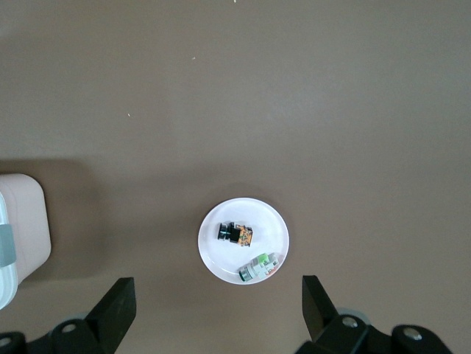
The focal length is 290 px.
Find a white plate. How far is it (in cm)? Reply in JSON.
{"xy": [223, 257], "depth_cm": 59.7}
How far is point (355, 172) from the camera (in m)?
0.572
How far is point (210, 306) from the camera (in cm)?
61.6
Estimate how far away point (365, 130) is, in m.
0.560
